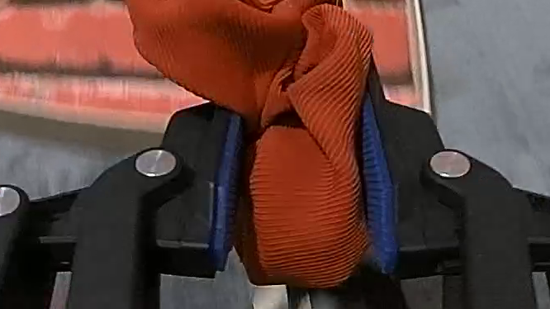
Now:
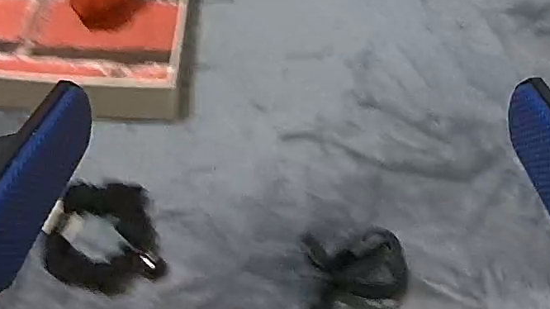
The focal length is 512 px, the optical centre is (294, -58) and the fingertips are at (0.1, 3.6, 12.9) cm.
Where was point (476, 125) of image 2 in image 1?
out of view
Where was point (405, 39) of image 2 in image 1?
out of view
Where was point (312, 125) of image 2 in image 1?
out of view
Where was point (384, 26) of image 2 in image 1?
out of view
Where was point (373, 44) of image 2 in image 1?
out of view
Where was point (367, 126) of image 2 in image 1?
out of view
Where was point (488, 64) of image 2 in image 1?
out of view
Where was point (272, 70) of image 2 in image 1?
[526, 88]
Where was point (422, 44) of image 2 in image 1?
out of view
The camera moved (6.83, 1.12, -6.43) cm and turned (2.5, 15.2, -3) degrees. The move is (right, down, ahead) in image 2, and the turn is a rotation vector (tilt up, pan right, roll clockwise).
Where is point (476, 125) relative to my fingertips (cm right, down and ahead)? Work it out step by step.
In image 1: out of view, so can't triangulate
Depth ≈ 30.2 cm
Right of the camera ≈ 11.7 cm
Down from the camera ≈ 11.8 cm
Offset = (right, down, depth) − fingertips = (11.7, 11.8, 30.2) − (0.1, 3.6, 12.9) = (11.6, 8.2, 17.3) cm
Would the fingertips close on that exact spot? no
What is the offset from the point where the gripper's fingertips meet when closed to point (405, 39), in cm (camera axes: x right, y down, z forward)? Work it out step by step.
In image 1: out of view, so can't triangulate
Depth ≈ 37.0 cm
Right of the camera ≈ 8.2 cm
Down from the camera ≈ 7.2 cm
Offset = (right, down, depth) − fingertips = (8.2, 7.2, 37.0) − (0.1, 3.6, 12.9) = (8.1, 3.6, 24.1) cm
Would the fingertips close on that exact spot? no
